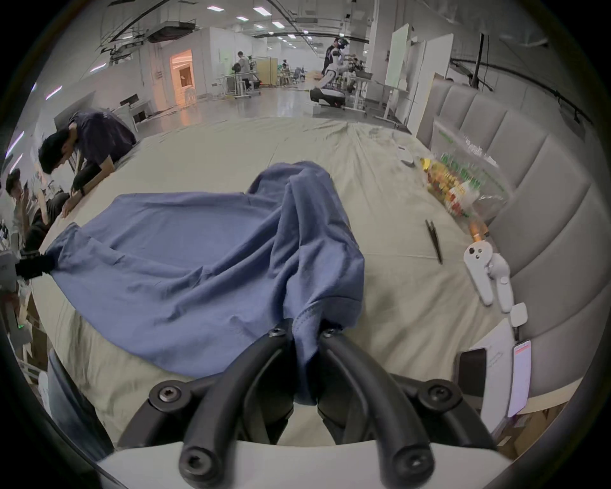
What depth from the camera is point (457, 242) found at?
0.306m

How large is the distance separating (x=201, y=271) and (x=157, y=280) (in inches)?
3.24

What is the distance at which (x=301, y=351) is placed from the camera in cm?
8.4

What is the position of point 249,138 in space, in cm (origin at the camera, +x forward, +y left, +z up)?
(53.8, 19.6, 36.5)

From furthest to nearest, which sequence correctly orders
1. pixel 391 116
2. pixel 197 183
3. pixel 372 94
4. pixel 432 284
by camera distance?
pixel 372 94
pixel 391 116
pixel 197 183
pixel 432 284

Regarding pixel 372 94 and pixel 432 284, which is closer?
pixel 432 284

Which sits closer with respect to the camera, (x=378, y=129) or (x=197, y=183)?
(x=197, y=183)

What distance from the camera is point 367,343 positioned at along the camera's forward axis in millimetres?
197

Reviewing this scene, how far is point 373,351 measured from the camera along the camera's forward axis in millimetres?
191

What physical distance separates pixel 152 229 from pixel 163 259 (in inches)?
3.65

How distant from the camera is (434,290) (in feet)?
0.792

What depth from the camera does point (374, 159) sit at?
0.480 meters

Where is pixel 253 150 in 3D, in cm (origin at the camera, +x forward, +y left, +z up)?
(47.7, 15.4, 27.9)

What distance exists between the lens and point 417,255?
28.1 centimetres

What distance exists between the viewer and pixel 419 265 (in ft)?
0.882

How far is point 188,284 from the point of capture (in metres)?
0.214

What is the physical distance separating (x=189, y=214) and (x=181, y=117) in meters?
5.019

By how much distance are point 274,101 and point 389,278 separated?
4.570 meters

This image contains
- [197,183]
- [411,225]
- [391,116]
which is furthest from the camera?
[391,116]

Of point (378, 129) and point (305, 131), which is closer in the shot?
point (305, 131)

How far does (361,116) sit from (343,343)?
3.644m

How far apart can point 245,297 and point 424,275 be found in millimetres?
276

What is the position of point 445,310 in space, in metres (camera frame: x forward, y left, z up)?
(0.219, -0.222, -0.105)
